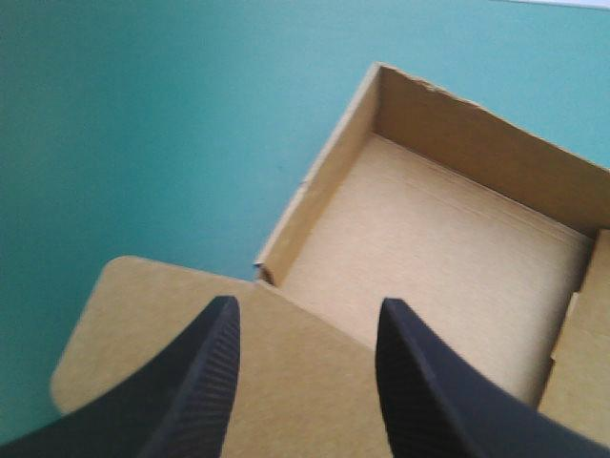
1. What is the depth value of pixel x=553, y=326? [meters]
0.393 m
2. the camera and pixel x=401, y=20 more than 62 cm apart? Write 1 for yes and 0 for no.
0
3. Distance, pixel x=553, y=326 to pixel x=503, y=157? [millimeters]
147 mm
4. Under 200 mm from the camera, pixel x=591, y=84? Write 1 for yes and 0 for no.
0
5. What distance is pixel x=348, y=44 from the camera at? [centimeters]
47.9 cm
